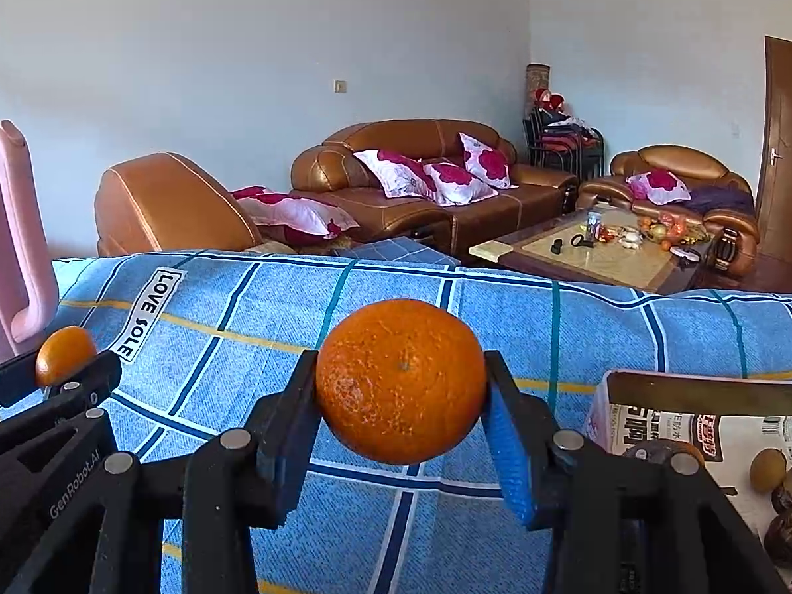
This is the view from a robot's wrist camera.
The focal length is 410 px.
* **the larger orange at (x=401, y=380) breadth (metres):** 0.042
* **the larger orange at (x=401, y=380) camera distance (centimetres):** 9.1
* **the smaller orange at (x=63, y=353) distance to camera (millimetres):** 131
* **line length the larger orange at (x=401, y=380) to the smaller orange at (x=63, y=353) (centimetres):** 15.4
